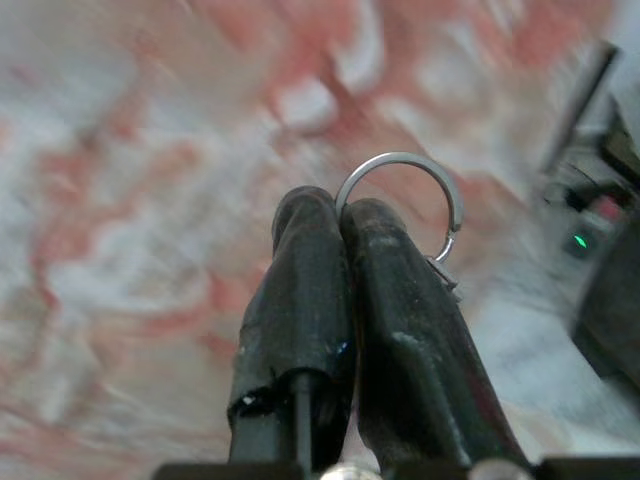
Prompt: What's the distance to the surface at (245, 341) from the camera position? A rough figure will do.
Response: 7 centimetres.

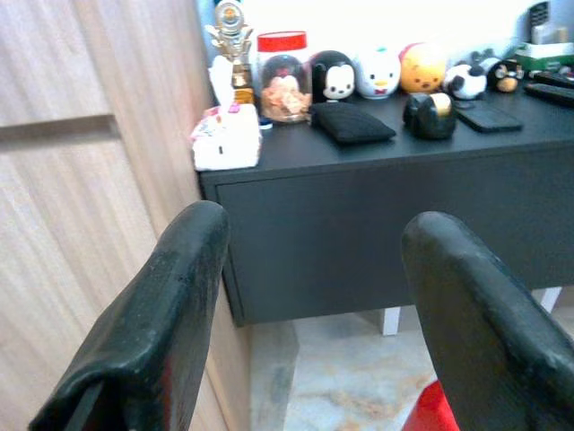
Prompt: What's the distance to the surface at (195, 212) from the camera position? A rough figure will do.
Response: 10 centimetres.

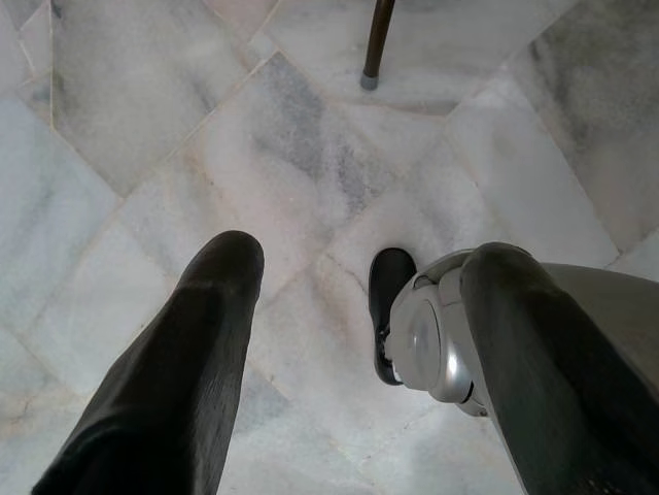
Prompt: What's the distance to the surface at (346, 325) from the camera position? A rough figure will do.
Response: 63 centimetres.

